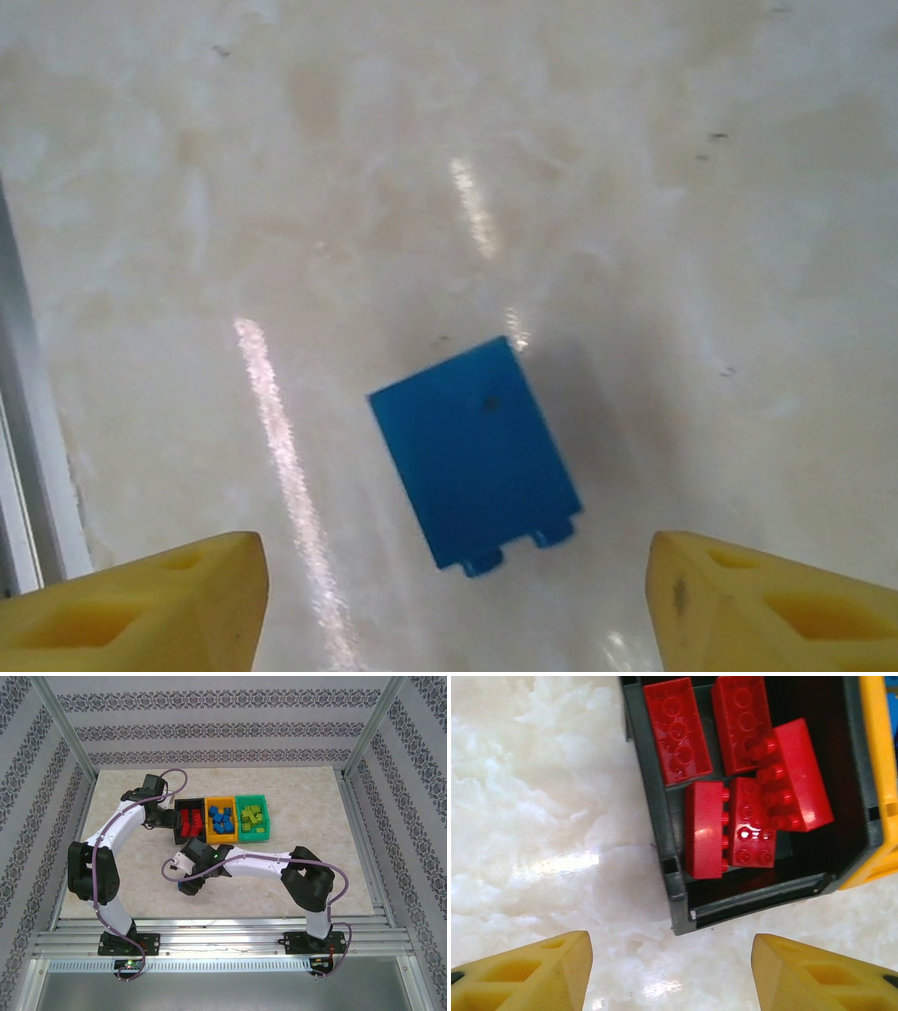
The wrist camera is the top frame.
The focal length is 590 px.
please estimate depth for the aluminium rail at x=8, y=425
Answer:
around 163mm
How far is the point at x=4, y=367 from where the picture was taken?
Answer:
around 166mm
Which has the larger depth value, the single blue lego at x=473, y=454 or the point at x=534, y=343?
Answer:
the point at x=534, y=343
